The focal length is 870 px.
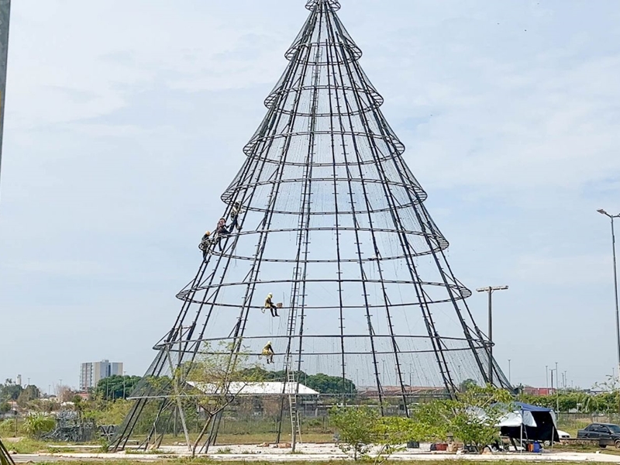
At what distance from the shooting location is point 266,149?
41719 millimetres

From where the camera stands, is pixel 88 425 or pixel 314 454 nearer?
pixel 314 454

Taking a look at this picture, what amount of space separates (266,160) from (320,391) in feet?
36.7

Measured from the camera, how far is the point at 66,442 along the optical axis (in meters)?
48.8

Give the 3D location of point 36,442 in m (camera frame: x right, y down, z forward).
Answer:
(-14.77, 11.33, 46.98)

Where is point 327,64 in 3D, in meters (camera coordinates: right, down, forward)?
(0.87, -8.36, 43.12)

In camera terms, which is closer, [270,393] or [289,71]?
[270,393]

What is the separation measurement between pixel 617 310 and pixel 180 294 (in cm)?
1914

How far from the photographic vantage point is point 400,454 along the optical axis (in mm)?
34112

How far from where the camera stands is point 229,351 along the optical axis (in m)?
35.7

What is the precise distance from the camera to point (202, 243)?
4010cm

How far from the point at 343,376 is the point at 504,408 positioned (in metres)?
7.06

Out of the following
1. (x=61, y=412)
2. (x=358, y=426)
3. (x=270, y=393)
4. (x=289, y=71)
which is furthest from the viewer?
(x=61, y=412)

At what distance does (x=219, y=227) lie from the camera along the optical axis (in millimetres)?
38964

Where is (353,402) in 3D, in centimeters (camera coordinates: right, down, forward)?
(183, 709, 3604)

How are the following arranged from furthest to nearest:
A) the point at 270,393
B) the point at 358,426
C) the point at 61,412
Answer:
the point at 61,412 → the point at 270,393 → the point at 358,426

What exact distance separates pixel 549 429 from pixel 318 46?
21.7 m

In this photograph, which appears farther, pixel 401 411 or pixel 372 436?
pixel 401 411

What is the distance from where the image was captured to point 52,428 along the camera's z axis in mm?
52402

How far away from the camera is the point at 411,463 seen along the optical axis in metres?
28.7

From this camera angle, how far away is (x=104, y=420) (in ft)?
199

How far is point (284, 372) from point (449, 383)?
23.3 feet

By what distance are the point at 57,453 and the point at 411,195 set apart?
19262 millimetres
